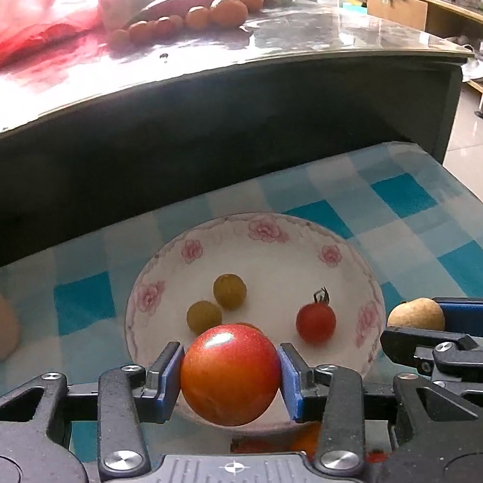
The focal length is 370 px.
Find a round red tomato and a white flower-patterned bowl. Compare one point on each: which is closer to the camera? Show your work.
Round red tomato: pixel (231, 375), depth ≈ 12.5 cm
White flower-patterned bowl: pixel (156, 275), depth ≈ 28.6 cm
Compare the depths: 12.5 < 28.6
Answer: round red tomato
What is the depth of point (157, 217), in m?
0.361
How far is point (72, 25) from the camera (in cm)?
53.7
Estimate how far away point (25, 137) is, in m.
0.251
